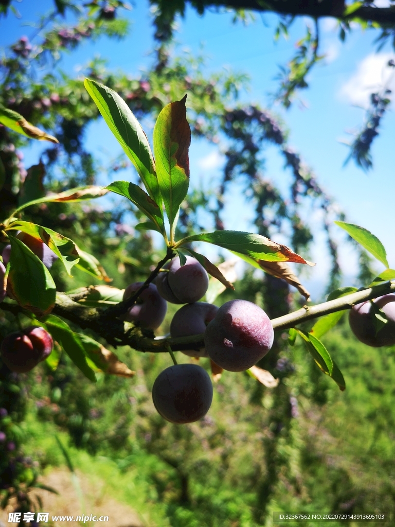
Input: How much distance separates the camera from the narrow lanceolate leaf seen at column 173, row 155?
Output: 17.0cm
